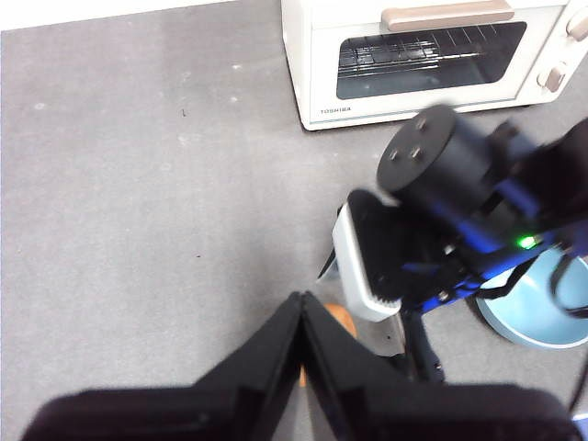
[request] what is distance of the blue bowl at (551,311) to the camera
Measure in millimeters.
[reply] around 436 mm
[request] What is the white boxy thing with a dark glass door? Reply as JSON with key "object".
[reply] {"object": "toaster oven"}
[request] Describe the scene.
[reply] A grey tabletop holds a white Toshiba toaster oven at the top and a light blue bowl at the right. A black robot arm with a white part on its gripper reaches in from the right, over an orange object. The dark fingers of the camera's own gripper are blurred at the bottom.
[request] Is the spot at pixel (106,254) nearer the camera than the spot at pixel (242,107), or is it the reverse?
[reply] the spot at pixel (106,254)
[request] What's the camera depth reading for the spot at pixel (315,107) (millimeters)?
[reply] around 535 mm
